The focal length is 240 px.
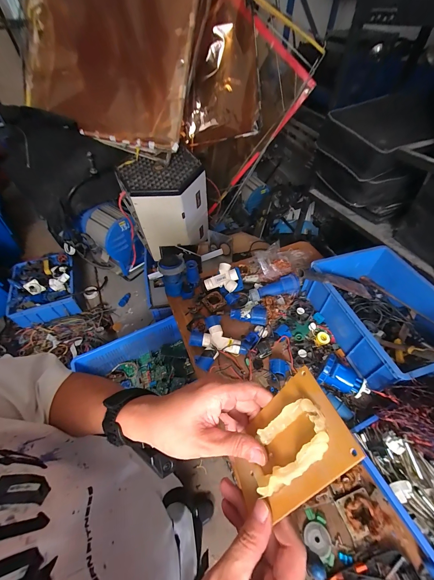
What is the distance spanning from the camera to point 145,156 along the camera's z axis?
4.584 ft

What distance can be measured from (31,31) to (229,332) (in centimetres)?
216.1

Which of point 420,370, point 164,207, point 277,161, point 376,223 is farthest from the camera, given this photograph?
point 277,161

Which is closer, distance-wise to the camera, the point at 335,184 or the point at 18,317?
the point at 335,184

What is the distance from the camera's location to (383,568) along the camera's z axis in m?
0.56

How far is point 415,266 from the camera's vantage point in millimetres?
954

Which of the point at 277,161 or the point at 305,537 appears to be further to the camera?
the point at 277,161

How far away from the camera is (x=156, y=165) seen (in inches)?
55.15

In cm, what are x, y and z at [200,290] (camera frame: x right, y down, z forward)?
(-7.7, 0.3, 110.6)

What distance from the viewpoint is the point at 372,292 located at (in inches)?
40.09

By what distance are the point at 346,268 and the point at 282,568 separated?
102.3cm

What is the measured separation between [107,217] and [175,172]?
2.285 feet

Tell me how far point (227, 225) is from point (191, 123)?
2.446ft

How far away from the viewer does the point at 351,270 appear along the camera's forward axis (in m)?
1.03

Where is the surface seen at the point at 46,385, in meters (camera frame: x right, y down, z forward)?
(-0.232, 0.130, 0.327)

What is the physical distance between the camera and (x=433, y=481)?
0.60 m

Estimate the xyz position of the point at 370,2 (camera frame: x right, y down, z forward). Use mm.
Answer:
(520, -974, 815)

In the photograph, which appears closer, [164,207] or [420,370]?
[420,370]

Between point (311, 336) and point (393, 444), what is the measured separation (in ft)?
1.26

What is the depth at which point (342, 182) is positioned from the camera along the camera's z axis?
41.72 inches

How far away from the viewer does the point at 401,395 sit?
0.65 m

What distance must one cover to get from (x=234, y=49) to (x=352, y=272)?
1606 millimetres

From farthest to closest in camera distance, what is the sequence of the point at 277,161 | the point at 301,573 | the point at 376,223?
the point at 277,161
the point at 376,223
the point at 301,573
